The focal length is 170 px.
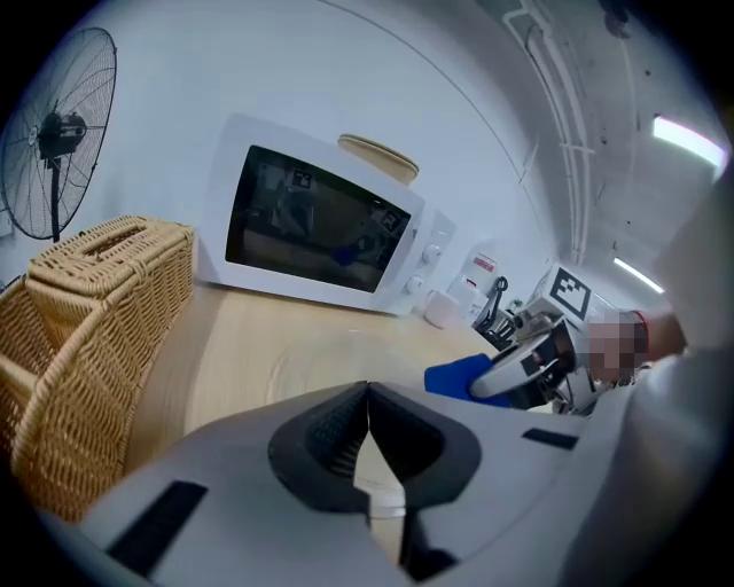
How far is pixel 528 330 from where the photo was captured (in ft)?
0.57

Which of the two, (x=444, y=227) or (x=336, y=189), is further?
(x=444, y=227)

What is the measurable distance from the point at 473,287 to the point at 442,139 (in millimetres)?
1209

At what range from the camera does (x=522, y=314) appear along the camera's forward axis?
0.19 meters

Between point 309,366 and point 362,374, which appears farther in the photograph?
point 362,374

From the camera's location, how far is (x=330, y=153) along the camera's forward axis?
0.647ft

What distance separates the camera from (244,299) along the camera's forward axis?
0.25m

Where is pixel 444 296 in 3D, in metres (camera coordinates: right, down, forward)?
(0.220, 0.007, 0.473)

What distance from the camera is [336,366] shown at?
21.6 cm

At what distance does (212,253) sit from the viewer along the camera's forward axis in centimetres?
20.2

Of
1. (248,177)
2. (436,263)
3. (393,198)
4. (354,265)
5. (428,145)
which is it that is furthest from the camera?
(428,145)

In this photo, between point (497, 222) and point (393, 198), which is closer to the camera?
point (393, 198)

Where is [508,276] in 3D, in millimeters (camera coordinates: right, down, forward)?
(1921, -234, 1979)

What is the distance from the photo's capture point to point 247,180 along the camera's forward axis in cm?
17.8

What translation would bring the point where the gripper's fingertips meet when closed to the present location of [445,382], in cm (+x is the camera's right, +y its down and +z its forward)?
(7.4, 4.0, 5.2)

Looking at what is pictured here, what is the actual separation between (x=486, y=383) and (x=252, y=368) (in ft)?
0.80

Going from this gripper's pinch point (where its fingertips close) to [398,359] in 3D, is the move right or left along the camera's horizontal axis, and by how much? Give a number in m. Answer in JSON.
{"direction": "right", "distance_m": 0.045}

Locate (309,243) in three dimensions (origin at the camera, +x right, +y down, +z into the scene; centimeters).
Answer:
(-9.1, -7.9, 25.9)

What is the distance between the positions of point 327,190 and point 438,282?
1.44 m

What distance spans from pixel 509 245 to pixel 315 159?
7.591ft

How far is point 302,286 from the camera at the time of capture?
0.29m

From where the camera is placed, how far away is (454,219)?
1.22m

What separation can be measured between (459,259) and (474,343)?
1.16 m

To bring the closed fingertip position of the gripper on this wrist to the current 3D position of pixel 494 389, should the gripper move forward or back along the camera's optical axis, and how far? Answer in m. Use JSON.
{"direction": "forward", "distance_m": 0.025}

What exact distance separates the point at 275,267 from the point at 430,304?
0.43 meters

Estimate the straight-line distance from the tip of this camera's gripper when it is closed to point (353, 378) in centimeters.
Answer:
11.6

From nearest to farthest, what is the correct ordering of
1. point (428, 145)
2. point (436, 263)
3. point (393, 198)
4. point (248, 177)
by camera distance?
point (248, 177), point (393, 198), point (436, 263), point (428, 145)
